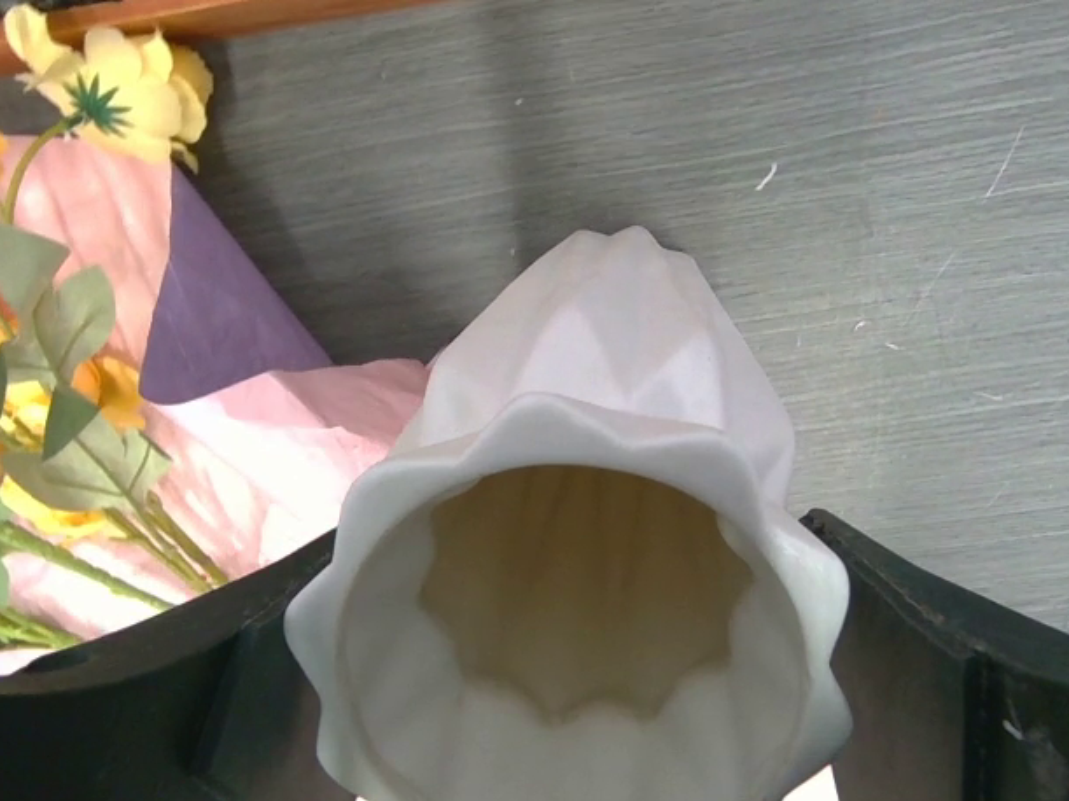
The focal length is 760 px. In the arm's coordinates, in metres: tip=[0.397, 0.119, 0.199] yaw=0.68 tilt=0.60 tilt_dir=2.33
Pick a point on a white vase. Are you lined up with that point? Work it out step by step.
White vase: pixel (565, 619)
Spot straight below the gripper: (625, 354)
Error right in the image ~ -0.005 m
Error up in the image ~ -0.015 m
Image right, in the arm's axes = (cos(yaw), sin(yaw)) = (cos(0.68), sin(0.68)) = (0.778, 0.629)
Image up, in the arm's axes = (-sin(yaw), cos(yaw)) = (-0.629, 0.778)
Move = error right * image right + error up * image up = -0.005 * (0.778, 0.629) + (-0.015) * (-0.629, 0.778) = (0.006, -0.015) m
New position = tip + move = (0.397, 0.119) + (0.006, -0.015) = (0.403, 0.104) m
Length of the move = sqrt(0.006**2 + (-0.015)**2) = 0.016 m
Lined up (within 0.02 m)? 0.016 < 0.02, so yes
